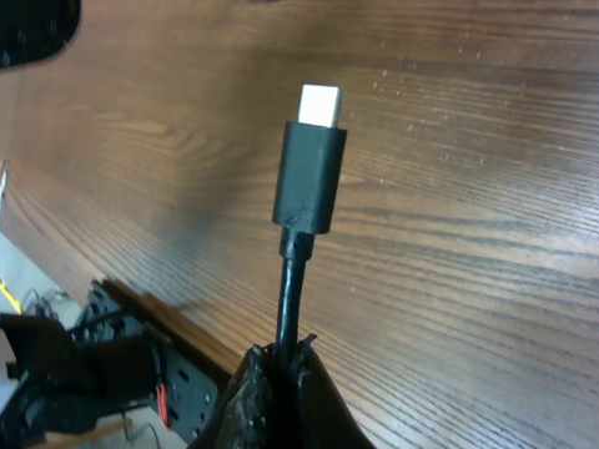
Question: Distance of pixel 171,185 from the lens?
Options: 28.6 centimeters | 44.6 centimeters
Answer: 44.6 centimeters

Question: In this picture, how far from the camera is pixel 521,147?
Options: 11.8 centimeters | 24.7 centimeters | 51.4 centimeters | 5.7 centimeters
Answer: 24.7 centimeters

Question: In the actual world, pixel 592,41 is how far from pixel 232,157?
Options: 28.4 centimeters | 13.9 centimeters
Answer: 28.4 centimeters

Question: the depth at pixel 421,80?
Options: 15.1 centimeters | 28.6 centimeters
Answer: 28.6 centimeters

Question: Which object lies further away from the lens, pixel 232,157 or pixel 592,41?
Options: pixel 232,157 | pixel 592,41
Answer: pixel 232,157

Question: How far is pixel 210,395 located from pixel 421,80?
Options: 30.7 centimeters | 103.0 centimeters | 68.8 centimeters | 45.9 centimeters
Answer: 30.7 centimeters

